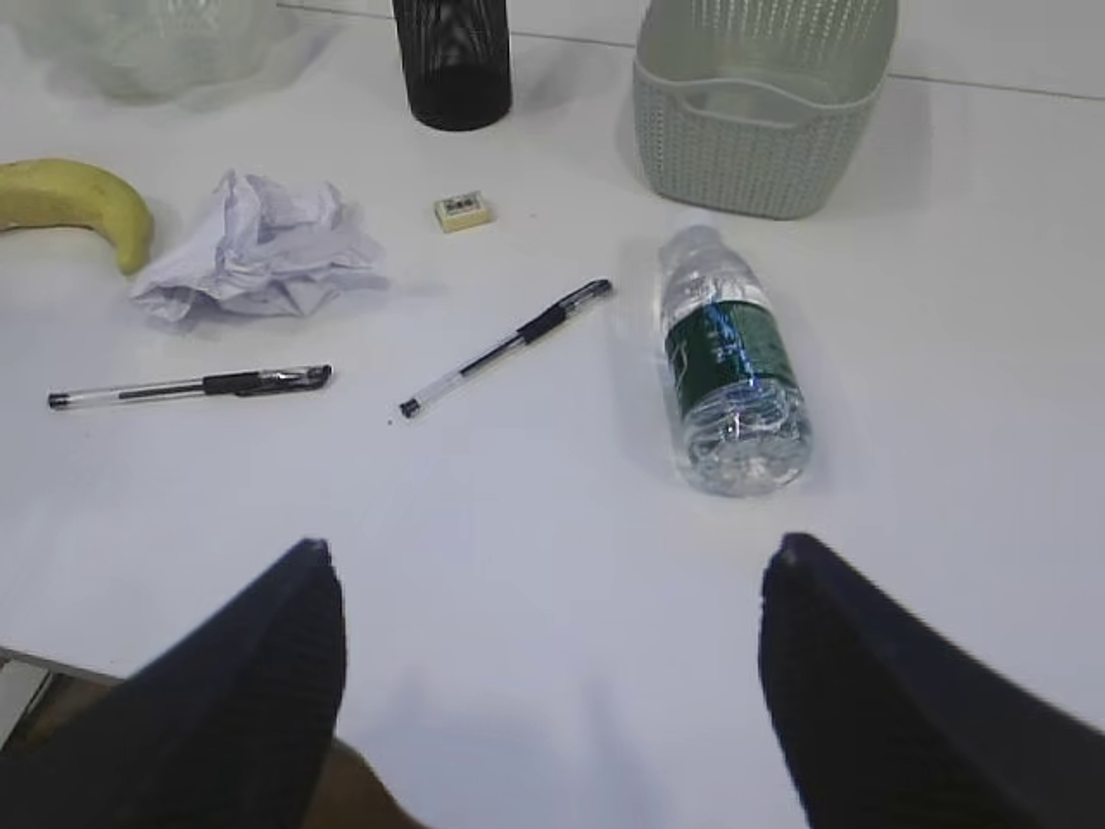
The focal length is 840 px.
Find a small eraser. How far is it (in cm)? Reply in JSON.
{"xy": [467, 211], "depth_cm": 54.9}
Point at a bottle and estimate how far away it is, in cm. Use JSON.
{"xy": [743, 406], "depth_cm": 38.4}
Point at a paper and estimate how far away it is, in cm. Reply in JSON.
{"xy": [270, 251], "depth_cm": 45.3}
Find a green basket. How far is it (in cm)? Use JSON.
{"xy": [753, 90], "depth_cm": 48.3}
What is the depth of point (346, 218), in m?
0.56
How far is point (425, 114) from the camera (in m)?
0.63
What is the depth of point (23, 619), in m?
0.38
